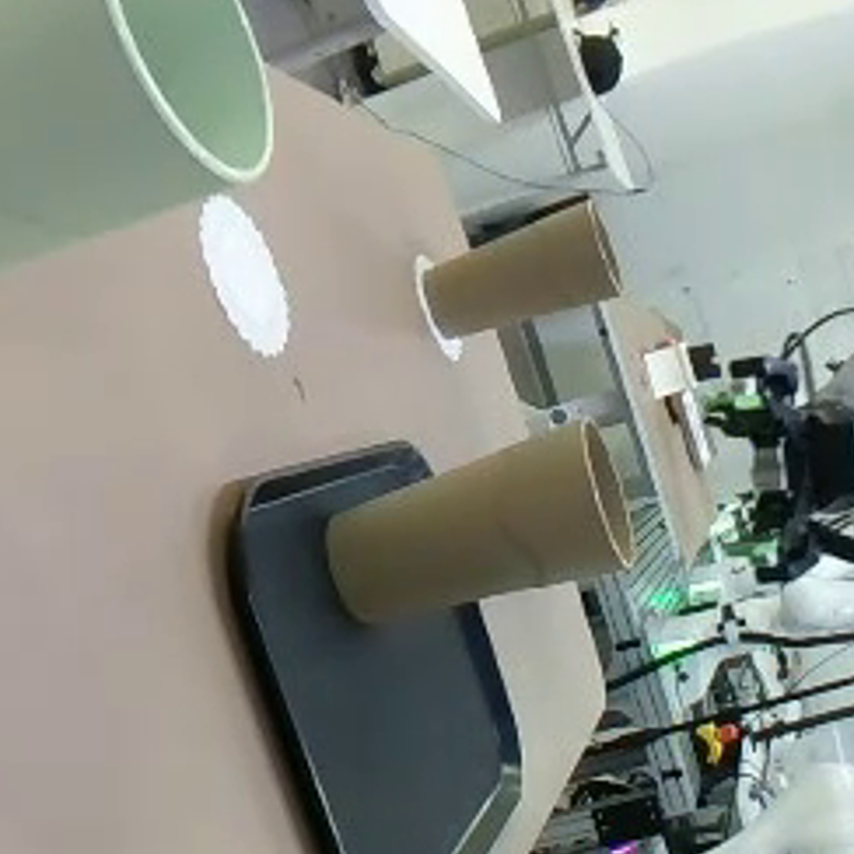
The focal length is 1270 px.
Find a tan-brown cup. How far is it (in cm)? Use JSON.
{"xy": [533, 516], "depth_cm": 64.8}
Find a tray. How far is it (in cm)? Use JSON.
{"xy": [393, 715], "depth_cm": 77.6}
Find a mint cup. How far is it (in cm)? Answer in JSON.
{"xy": [82, 96], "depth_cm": 25.8}
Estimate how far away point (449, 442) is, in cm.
109.5
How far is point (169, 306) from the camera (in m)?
0.613
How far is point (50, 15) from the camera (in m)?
0.250
